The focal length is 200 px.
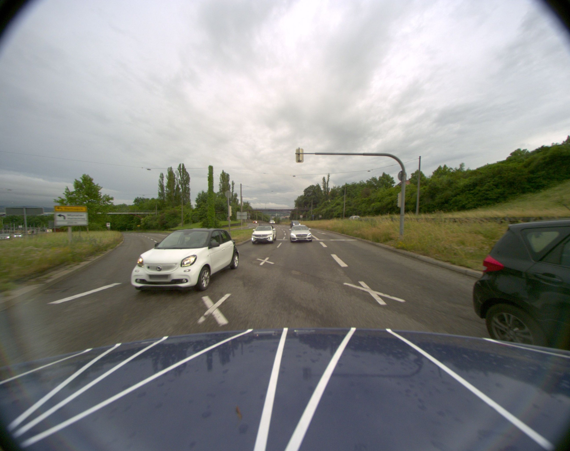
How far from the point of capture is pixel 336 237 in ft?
70.4

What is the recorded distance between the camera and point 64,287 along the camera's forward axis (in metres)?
5.79

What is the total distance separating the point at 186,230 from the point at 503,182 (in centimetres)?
5843

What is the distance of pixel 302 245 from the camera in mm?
15672

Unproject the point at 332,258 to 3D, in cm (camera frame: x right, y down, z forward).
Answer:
(229, 152, 991)

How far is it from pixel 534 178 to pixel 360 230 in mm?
24425

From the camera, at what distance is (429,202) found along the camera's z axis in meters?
34.9

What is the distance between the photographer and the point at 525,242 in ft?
7.18

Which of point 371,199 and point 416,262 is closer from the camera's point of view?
point 416,262

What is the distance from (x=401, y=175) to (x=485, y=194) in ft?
81.6

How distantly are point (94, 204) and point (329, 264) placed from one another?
41250mm

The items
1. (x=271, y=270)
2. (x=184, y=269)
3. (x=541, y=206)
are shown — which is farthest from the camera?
(x=541, y=206)

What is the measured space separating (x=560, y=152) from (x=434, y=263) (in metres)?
31.8

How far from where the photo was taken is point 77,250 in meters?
10.1

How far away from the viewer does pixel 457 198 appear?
94.9ft

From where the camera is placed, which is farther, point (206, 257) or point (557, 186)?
point (557, 186)

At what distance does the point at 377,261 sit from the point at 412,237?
3628 millimetres

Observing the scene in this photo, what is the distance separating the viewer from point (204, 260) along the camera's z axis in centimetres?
506

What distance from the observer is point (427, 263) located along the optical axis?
7430mm

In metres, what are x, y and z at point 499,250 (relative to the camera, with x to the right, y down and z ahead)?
(2.60, 0.27, 2.44)

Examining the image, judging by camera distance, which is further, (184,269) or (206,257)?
(206,257)

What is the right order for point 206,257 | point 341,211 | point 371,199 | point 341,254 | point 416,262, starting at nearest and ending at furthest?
point 206,257
point 416,262
point 341,254
point 371,199
point 341,211

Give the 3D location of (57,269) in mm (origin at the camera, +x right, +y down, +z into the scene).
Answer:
(-8367, 1513, 7322)
